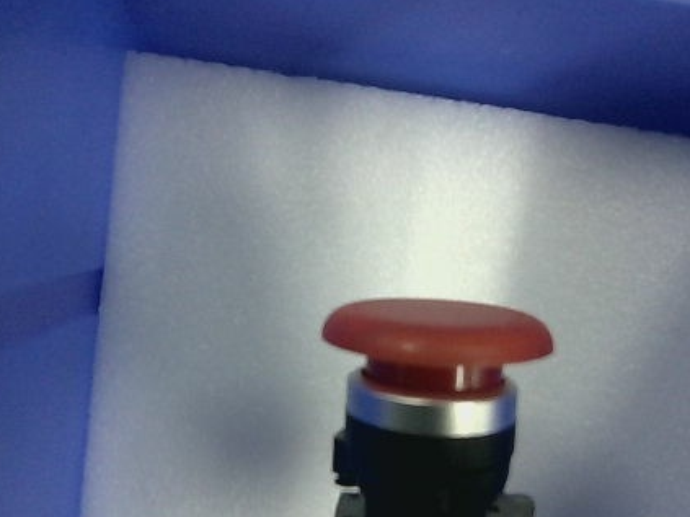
Measured from the camera, the spot at pixel 287,454 sits behind the spot at pixel 79,139 by 2.8 centimetres.
The spot at pixel 57,462 appears at a camera distance of 17.3 centimetres.
Seen from the camera, the spot at pixel 589,356 lies at a depth of 18.7 centimetres.
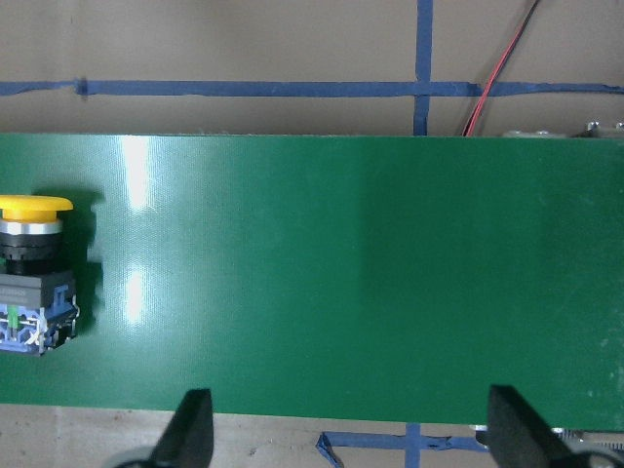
The spot at pixel 319,431 appears at a camera distance of 31.6 centimetres.
Seen from the camera, the spot at pixel 269,449 lies at a depth of 31.8 centimetres.
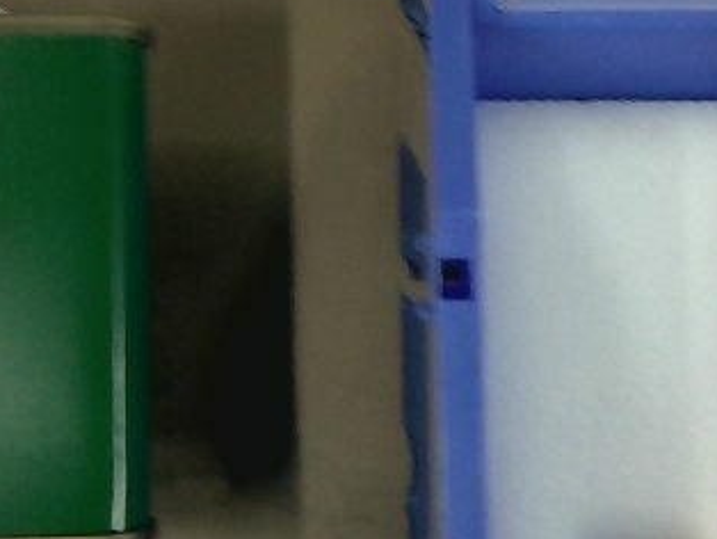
The spot at pixel 119,85 appears at a camera distance of 33.1 centimetres.
Seen from the camera, the spot at pixel 236,122 lies at a depth of 39.8 centimetres.
